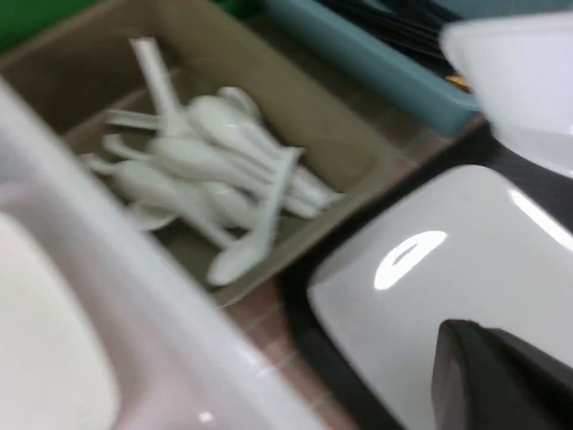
Taking depth into account, what's the distance between the surface at (483, 278) and the surface at (411, 378)?

around 11.4 centimeters

Distance of the surface at (392, 126) from the lens?

around 56.9 centimeters

What is the depth value of the surface at (483, 278)?

around 47.7 centimeters

